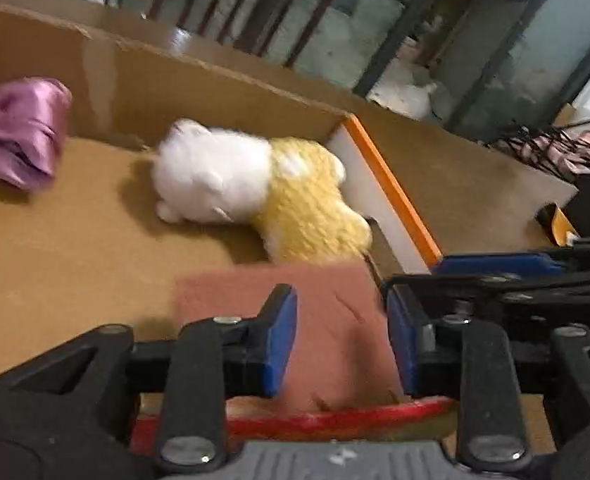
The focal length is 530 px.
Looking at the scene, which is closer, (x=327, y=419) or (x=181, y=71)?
(x=327, y=419)

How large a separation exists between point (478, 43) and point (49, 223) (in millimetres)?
2639

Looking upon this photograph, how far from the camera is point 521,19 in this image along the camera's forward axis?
7.038ft

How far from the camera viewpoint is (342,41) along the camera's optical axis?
2140mm

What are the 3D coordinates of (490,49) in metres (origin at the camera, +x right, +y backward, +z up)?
(0.956, -2.344, 0.921)

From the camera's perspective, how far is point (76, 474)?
0.057 m

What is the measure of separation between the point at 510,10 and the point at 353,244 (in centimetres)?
243.8

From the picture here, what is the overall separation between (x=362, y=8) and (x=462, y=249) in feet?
6.092

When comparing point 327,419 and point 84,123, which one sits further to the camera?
point 84,123

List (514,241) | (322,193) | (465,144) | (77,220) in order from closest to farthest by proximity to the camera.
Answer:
(77,220), (322,193), (514,241), (465,144)

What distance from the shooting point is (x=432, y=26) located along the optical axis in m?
2.751

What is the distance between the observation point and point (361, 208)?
337 millimetres

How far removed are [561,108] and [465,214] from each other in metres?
2.372

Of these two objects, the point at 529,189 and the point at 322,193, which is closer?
the point at 322,193

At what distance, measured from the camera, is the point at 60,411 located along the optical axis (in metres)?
0.068

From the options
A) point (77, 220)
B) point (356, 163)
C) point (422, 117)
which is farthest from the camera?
point (422, 117)

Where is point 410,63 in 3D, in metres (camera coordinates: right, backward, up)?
(0.635, -2.768, 0.972)

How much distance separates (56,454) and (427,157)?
0.561 metres

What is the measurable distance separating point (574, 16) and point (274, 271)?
8.464 ft

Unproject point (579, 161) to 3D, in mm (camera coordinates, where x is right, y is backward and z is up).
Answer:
(1129, -1866, 290)

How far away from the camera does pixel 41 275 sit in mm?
232

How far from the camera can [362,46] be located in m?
2.164

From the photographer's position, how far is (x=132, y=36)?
44.5 cm
